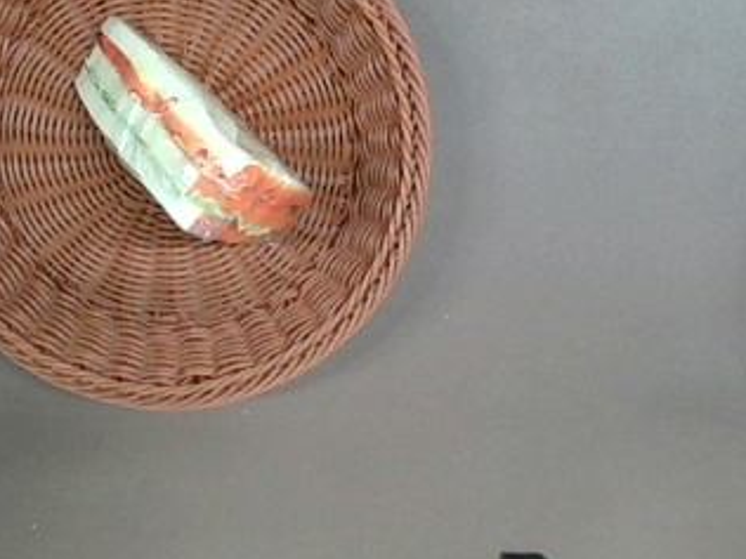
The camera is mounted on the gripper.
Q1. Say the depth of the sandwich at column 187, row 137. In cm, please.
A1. 44.2 cm.

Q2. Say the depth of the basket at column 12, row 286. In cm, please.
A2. 53.5 cm.

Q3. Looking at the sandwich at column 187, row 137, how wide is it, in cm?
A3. 5.7 cm.

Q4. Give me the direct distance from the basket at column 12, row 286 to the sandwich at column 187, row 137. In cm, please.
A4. 16.4 cm.

